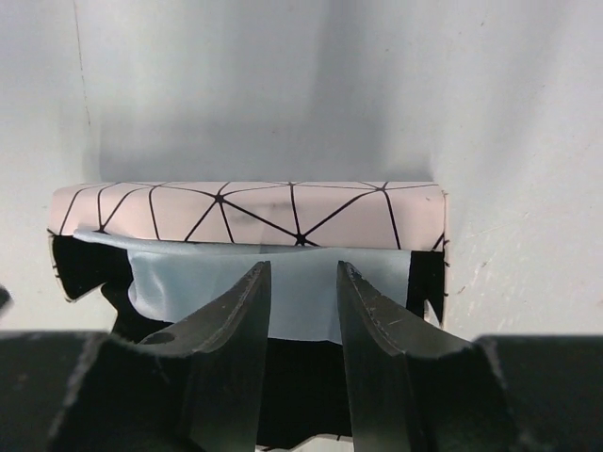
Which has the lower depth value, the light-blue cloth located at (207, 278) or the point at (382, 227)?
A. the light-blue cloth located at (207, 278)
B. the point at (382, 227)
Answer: B.
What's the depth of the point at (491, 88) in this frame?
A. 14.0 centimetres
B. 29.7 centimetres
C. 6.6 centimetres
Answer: A.
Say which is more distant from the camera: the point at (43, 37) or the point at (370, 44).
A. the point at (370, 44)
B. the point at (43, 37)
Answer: B.
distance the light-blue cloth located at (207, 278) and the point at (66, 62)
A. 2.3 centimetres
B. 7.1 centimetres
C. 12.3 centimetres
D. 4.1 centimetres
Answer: C.
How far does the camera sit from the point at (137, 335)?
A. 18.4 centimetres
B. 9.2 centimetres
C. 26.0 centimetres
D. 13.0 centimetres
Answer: A.
